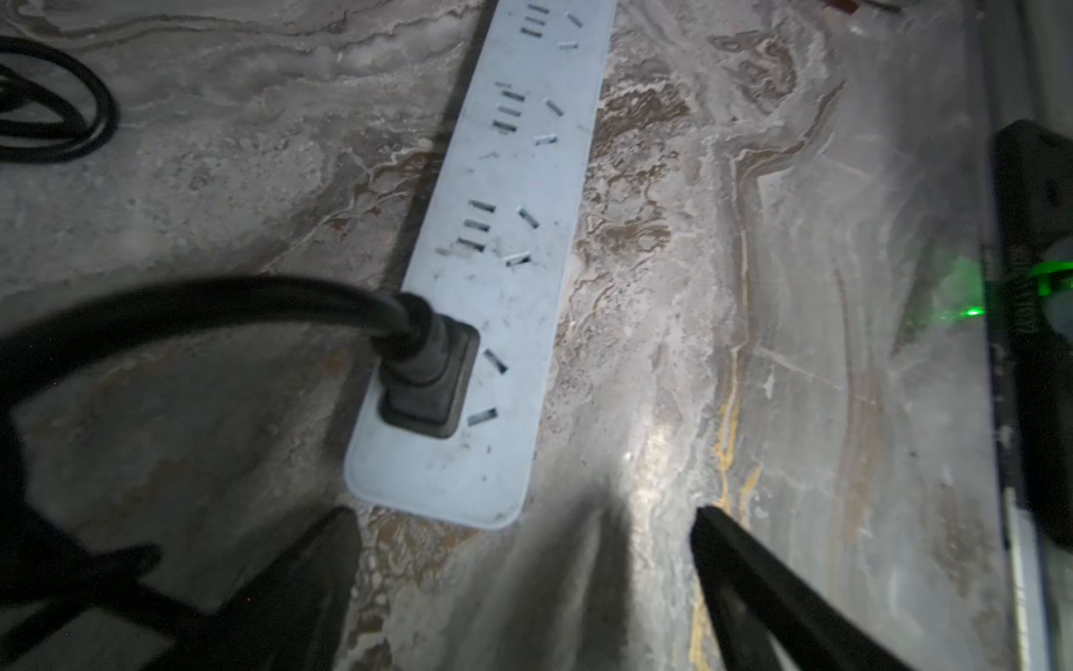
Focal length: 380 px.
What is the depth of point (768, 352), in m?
0.142
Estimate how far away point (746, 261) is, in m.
0.152
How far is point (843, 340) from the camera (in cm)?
14.8
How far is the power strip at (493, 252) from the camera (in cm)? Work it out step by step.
Actual span ≈ 4.4 cm
Opposite edges: (419, 235), (564, 268)
Apparent span = sqrt((564 - 419)^2 + (268 - 235)^2) = 149 px
Depth = focal length * actual span / apparent span = 380 * 4.4 / 149 = 11.2 cm
